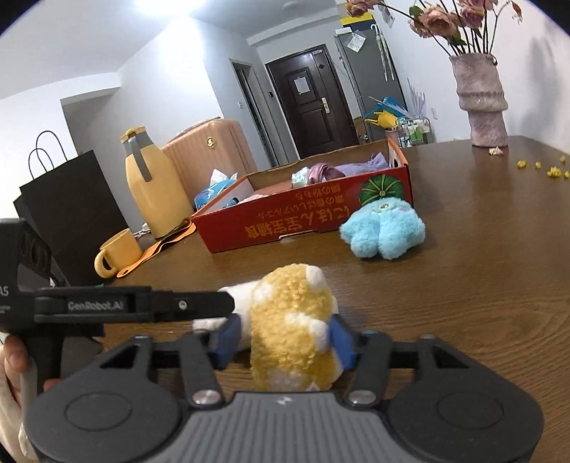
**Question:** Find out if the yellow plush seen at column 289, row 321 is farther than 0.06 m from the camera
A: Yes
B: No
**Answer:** A: Yes

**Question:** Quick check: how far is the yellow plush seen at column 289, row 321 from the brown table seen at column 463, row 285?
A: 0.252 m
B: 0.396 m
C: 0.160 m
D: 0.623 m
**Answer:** C: 0.160 m

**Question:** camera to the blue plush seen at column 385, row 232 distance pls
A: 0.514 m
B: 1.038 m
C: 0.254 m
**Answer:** C: 0.254 m

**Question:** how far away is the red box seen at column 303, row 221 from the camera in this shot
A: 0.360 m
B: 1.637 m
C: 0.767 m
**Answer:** A: 0.360 m

